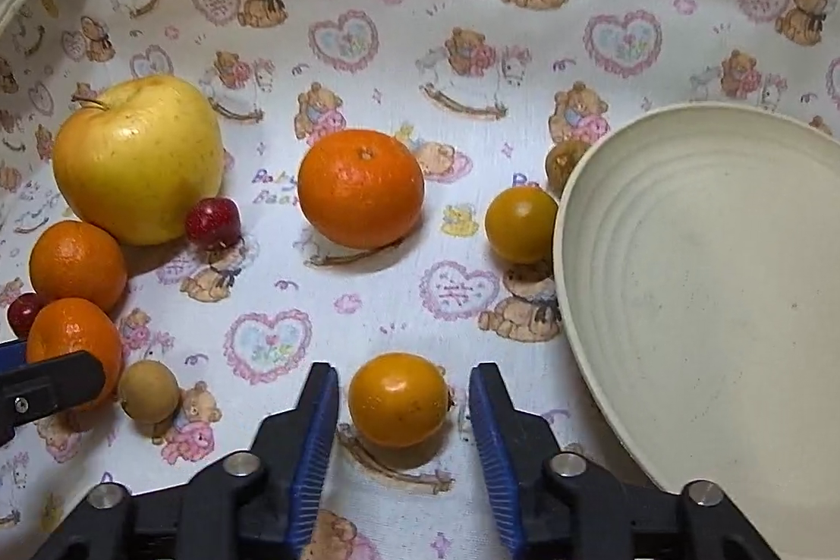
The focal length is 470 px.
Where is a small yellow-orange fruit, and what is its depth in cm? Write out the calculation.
Pixel: (520, 223)
Endpoints: (514, 270), (524, 183)
Size in the image = sqrt((524 - 514)**2 + (270 - 183)**2) = 88 px
Physical size ~ 3.2 cm
Distance = focal length * physical size / size in the image = 470 * 3.2 / 88 = 17.1 cm
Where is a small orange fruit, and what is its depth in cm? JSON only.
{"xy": [399, 400], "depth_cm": 12.0}
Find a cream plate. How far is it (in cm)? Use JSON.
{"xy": [761, 319], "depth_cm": 13.0}
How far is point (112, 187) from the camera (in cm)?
17.3
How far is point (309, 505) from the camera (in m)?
0.078
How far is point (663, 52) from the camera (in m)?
0.173
